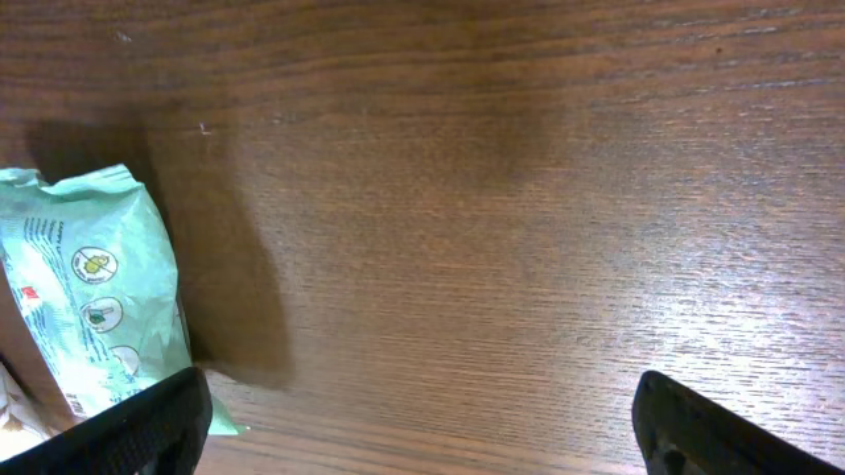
Which way must you shift to be aligned with the green wipes pack: left or right?
left
What's the vertical misalignment between the gripper heading and the green wipes pack, seen in the wrist cam?
up by 0.4 cm
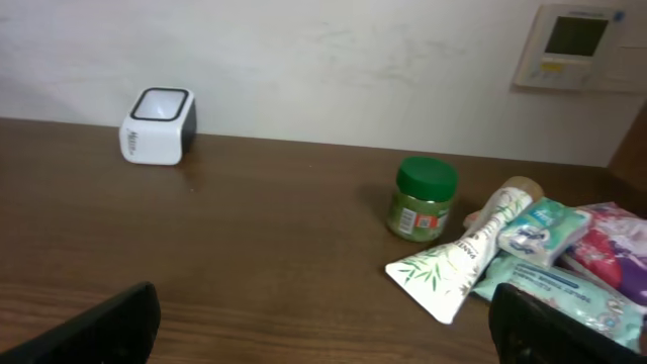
Which way must you shift to be aligned with the green wipes pack at 603,309: left or right?
right
What's the vertical misalignment between the gripper heading and the green wipes pack at 603,309, seen in the wrist cam?
down by 14.2 cm
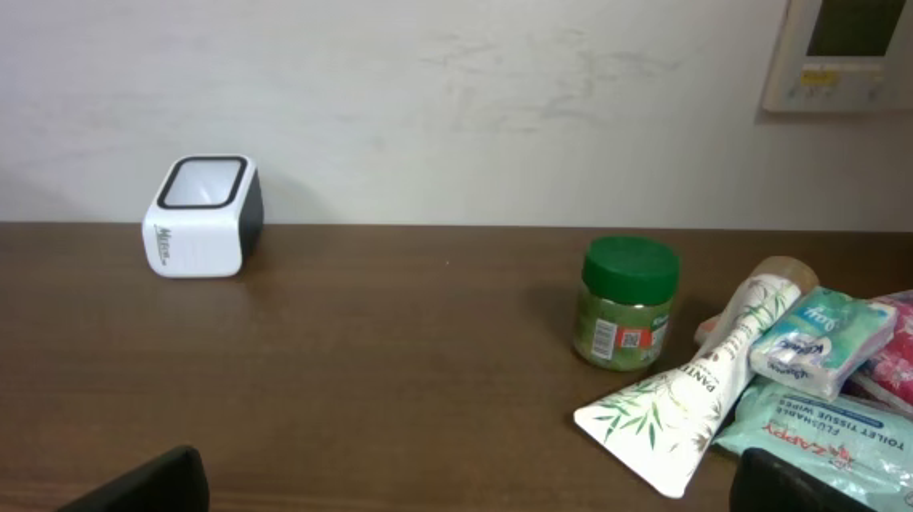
Which way must you shift to be aligned with the tube: left or right?
right
